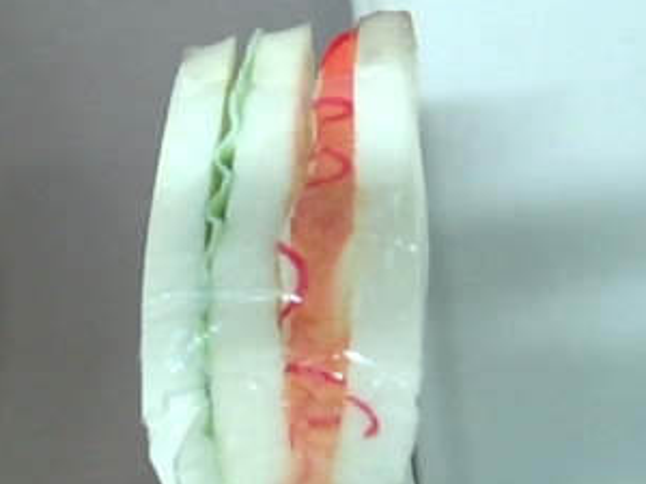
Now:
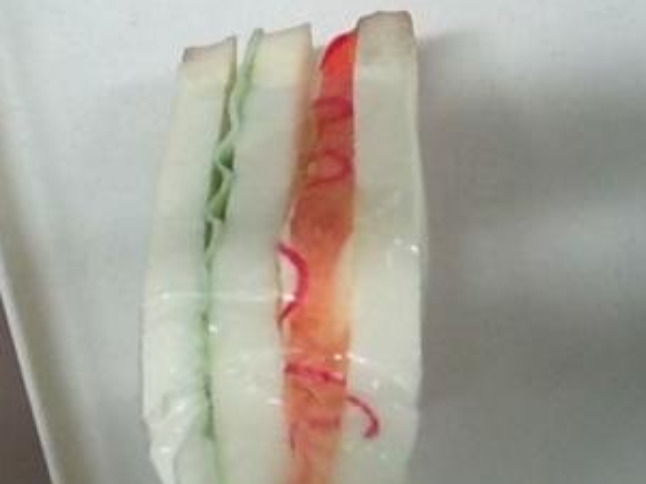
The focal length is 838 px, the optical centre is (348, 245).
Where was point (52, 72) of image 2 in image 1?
[428, 18]
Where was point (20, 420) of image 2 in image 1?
hidden
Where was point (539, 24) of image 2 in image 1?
out of view
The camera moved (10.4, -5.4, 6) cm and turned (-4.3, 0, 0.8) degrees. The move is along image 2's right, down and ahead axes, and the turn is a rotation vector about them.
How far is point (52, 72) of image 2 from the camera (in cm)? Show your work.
In image 1: (428, 18)
Lens distortion: small
With the camera's turn undone = (428, 18) rotated by (4.3, 0, -0.8) degrees = (426, -52)
Disparity in x = 426 − 52 = 374 px
Pixels from centre = 426 − 348 = 78 px
Depth = (focal length × move right − pixels from centre × move ahead) / disparity = (838 × 10.4 − 78 × 6) / 374 = (8715.2 − 468) / 374 = 8247.2 / 374 = 22.1 cm
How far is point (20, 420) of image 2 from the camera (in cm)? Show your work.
In image 1: hidden, so can't triangulate
Depth by eye ≈ 25.0 cm
